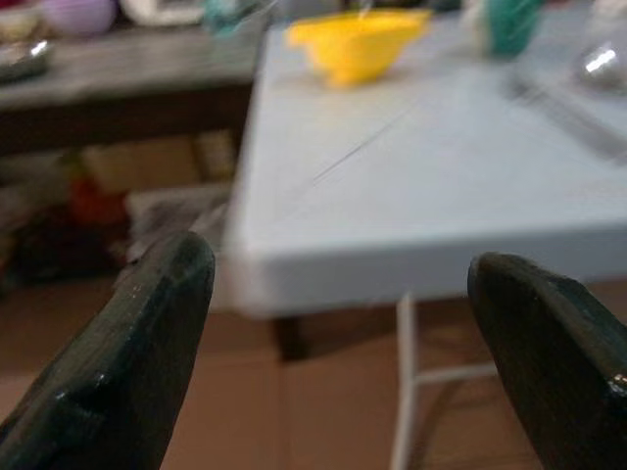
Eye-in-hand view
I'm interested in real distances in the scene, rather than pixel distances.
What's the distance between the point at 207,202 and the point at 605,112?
96.9 cm
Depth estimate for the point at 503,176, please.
24.2 cm
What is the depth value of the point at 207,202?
111.9 cm
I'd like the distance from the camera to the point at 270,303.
21.6 cm
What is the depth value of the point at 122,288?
7.2 cm
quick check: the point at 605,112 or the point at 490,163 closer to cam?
the point at 490,163
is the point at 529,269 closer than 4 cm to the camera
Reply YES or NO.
NO
